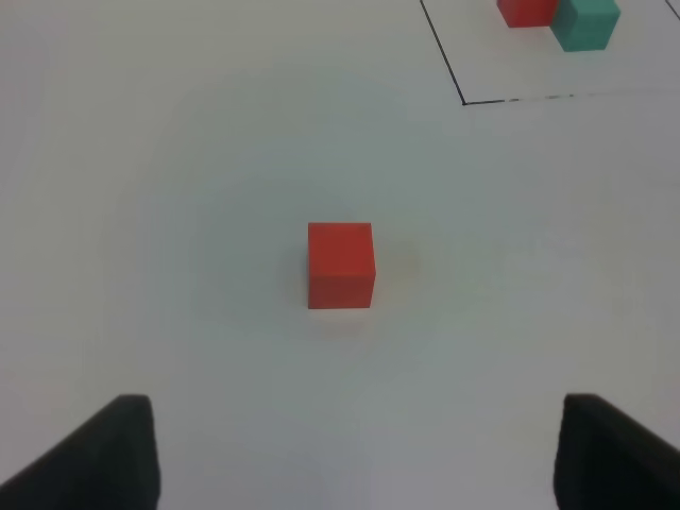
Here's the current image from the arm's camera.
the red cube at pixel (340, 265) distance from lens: 35.6 cm
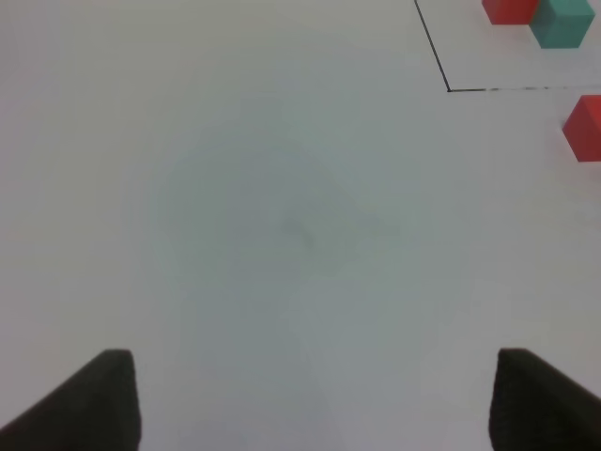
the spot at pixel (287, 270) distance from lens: 37.8 cm
